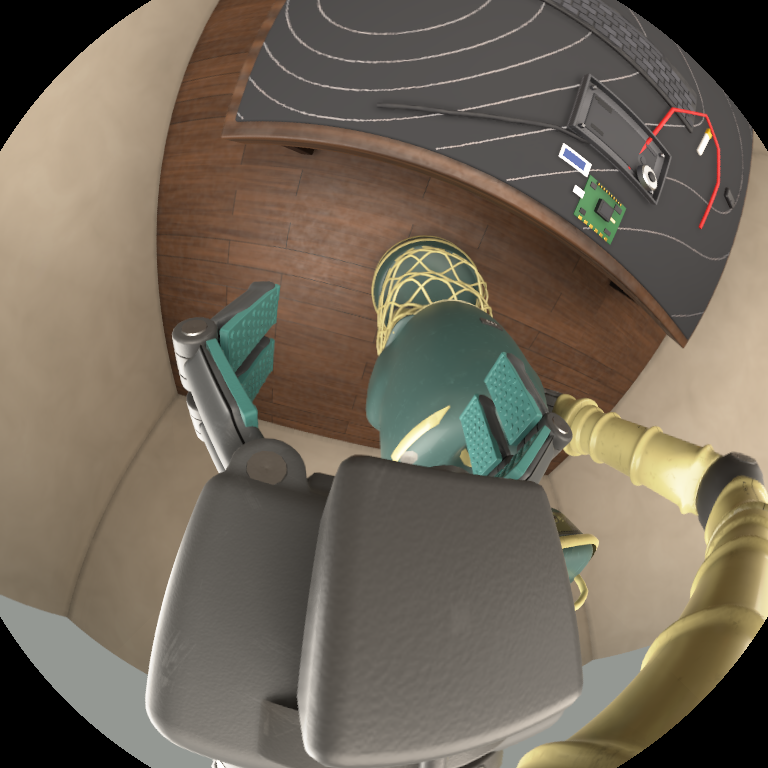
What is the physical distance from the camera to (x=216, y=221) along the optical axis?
1.154 m

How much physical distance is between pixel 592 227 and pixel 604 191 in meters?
0.132

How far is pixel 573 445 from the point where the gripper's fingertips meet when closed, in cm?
53.6

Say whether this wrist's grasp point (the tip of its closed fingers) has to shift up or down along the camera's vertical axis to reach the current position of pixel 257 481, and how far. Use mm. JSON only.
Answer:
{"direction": "down", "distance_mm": 31}

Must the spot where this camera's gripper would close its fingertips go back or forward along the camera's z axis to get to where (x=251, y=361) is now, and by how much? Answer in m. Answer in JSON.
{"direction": "back", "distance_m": 0.024}

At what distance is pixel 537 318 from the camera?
149.5 centimetres

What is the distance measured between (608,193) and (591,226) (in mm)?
132

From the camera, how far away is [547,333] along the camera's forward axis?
1.554 metres

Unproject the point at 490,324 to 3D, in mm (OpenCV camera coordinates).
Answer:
(248, -138, 587)

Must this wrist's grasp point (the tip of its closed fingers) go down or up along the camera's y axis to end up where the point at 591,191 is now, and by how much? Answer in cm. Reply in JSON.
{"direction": "up", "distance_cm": 53.8}

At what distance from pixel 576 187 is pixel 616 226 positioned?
0.200m

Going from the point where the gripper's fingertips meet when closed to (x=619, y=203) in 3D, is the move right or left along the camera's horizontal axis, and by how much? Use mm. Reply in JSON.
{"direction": "right", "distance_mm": 712}

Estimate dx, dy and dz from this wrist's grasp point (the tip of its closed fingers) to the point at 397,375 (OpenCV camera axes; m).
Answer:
(0.032, -0.007, 0.485)

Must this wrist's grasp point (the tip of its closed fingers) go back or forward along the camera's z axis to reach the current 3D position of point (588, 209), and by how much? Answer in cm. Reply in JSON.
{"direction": "forward", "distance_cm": 37.1}

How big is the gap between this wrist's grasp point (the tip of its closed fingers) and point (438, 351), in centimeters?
41.8

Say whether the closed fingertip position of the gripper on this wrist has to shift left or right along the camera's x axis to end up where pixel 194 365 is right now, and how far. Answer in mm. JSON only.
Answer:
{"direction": "left", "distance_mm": 55}

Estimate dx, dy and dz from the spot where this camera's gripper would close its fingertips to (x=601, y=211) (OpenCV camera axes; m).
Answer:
(0.627, -0.484, 0.349)

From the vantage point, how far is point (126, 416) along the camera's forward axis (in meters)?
1.299

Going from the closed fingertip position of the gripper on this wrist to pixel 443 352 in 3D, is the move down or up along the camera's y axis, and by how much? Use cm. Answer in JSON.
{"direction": "up", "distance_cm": 5.0}

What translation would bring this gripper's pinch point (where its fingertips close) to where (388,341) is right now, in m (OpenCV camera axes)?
(0.015, -0.120, 0.704)
